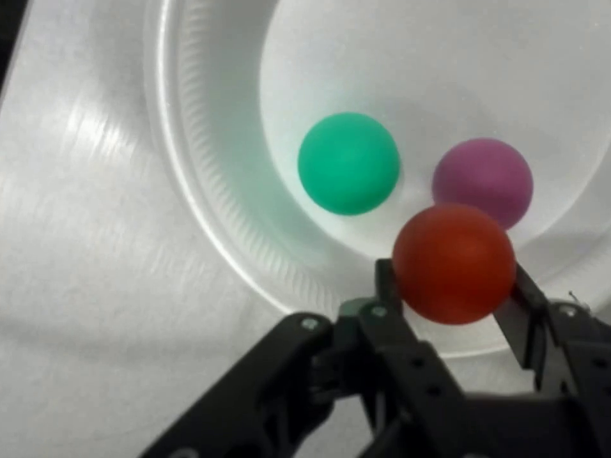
Question: Of the teal ball @ (348, 165) and the orange ball @ (454, 263), how many sit further right in the photo than the orange ball @ (454, 263): none or one?
A: one
B: none
Answer: B

Question: If this photo were turned upside down, which would then appear lower in it: the teal ball @ (348, 165) or the orange ball @ (454, 263)?
A: the teal ball
B: the orange ball
Answer: A

Question: If the teal ball @ (348, 165) stays put and the pink ball @ (482, 180) is nudged sideways toward it, is the pink ball @ (482, 180) nudged left or right?
A: left
B: right
Answer: A

Question: Which direction, left or right, would you tug the pink ball @ (482, 180) to get it nearer the middle of the image?
A: right
B: left
Answer: B

